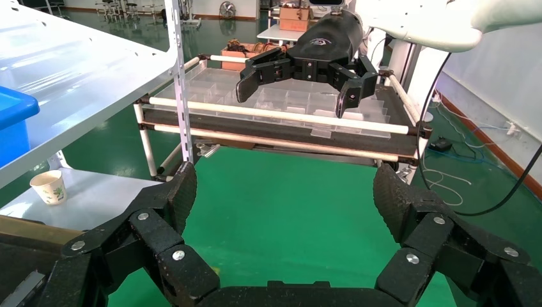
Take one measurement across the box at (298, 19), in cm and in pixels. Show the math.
True size ≈ 44.6 cm
Opposite edges: (280, 19), (309, 20)
Size in pixels = sqrt((309 - 280)^2 + (20 - 19)^2) = 29 px
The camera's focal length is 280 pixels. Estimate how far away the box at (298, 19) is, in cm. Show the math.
Depth = focal length * true size / size in pixels = 280 * 44.6 / 29 = 430.6 cm
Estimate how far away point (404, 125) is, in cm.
101.2
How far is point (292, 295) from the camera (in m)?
0.072
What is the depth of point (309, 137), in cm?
104.5
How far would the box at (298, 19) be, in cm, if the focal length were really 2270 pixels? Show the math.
Depth = focal length * true size / size in pixels = 2270 * 44.6 / 29 = 3491.1 cm
